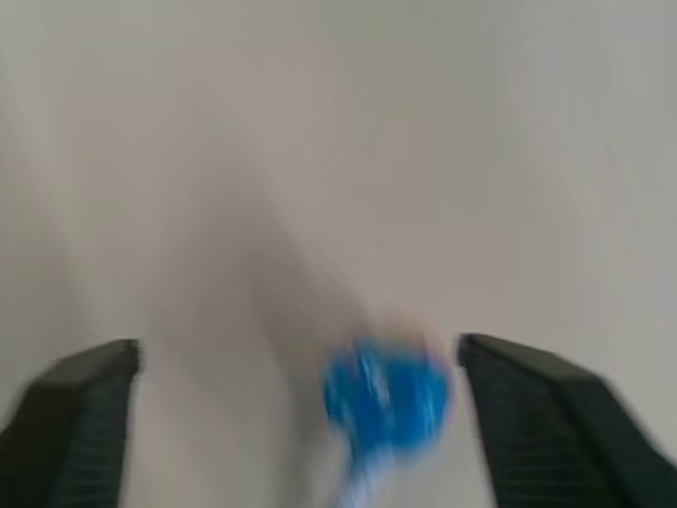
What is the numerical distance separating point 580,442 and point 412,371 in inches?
2.34

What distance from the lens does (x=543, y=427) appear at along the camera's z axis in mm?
76

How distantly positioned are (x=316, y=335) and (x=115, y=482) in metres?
0.058

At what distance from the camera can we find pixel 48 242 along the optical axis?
0.122m

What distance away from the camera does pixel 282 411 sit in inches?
4.87

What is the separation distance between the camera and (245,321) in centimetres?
12.9

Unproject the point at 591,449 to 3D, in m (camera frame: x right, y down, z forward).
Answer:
(0.026, 0.020, 0.068)

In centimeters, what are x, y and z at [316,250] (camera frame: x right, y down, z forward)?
(-0.5, -0.1, 14.0)

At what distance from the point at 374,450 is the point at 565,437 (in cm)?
5.6

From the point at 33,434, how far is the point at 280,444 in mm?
62

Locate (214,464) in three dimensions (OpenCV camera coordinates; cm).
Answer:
(-2.3, 3.9, 11.6)

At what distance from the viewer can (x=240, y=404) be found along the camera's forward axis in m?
0.122

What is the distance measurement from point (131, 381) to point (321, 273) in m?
0.055

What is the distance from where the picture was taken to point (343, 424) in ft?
0.409

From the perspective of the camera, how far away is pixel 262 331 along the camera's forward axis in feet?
0.423

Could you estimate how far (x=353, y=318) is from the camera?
0.444 feet

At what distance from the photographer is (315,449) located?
0.402 ft
